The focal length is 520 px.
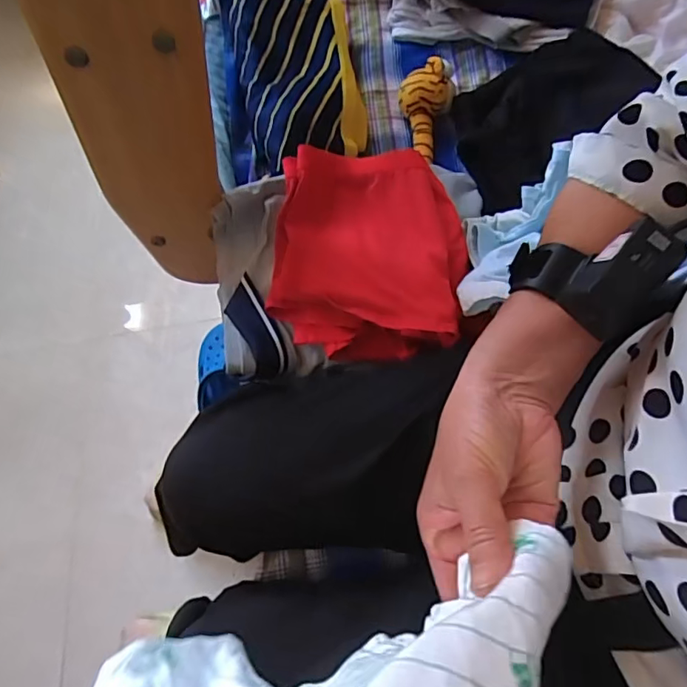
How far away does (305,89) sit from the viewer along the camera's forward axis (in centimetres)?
58.3

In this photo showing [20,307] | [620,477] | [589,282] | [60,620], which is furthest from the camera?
[20,307]

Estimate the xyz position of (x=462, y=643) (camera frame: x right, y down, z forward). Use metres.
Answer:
(0.041, 0.102, 0.186)

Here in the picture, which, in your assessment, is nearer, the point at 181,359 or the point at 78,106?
the point at 78,106

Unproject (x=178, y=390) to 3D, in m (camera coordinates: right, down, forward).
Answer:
(-0.291, 0.078, 0.953)

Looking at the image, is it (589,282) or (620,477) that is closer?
(589,282)

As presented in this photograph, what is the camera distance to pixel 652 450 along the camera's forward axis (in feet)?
0.845

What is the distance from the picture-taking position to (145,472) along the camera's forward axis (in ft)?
2.978

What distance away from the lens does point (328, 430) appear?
0.406m

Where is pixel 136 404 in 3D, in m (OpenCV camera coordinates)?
(-0.358, 0.102, 0.940)

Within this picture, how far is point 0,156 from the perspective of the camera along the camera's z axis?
3.912 feet

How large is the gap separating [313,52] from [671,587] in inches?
25.10

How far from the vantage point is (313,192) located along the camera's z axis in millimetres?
514

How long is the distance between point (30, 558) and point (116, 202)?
2.117ft

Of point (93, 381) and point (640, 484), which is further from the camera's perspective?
point (93, 381)

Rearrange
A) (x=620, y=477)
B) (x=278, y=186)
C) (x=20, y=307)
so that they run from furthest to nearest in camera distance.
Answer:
(x=20, y=307) > (x=278, y=186) > (x=620, y=477)

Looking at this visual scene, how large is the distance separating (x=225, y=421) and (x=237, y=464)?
51 millimetres

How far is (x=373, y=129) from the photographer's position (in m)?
0.603

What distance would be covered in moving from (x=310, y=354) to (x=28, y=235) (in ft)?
3.101

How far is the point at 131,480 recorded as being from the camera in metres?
0.904

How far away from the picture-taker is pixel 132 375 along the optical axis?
3.204 ft

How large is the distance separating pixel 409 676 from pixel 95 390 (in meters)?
0.911

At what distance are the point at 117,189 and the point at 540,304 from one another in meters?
0.413
